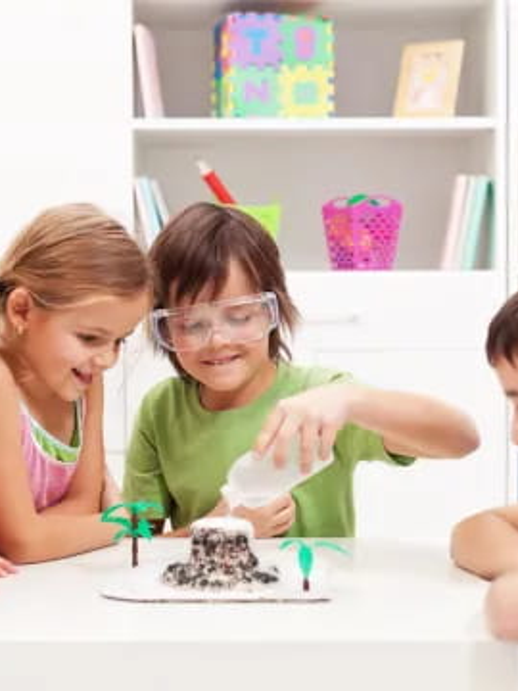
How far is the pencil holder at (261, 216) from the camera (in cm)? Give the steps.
Opposite edges: (236, 204), (278, 238)
Actual span ≈ 11.9 cm
Apparent span = √((278 − 236)² + (238 − 204)²) = 54 px
Focal length ≈ 1270 px
Distance = focal length × actual span / apparent span = 1270 × 11.9 / 54 = 279.9 cm
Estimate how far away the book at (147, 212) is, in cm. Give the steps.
Opposite edges: (141, 176), (149, 247)
Actual span ≈ 15.8 cm
Apparent span = √((149 − 141)² + (247 − 176)²) = 71 px
Distance = focal length × actual span / apparent span = 1270 × 15.8 / 71 = 282.6 cm
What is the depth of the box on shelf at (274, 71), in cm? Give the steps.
Opposite edges: (213, 66), (335, 66)
Actual span ≈ 27.0 cm
Apparent span = 335 − 213 = 122 px
Distance = focal length × actual span / apparent span = 1270 × 27.0 / 122 = 281.1 cm
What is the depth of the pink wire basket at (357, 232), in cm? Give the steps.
Opposite edges: (322, 221), (402, 221)
Actual span ≈ 18.1 cm
Apparent span = 402 − 322 = 80 px
Distance = focal length × actual span / apparent span = 1270 × 18.1 / 80 = 287.3 cm
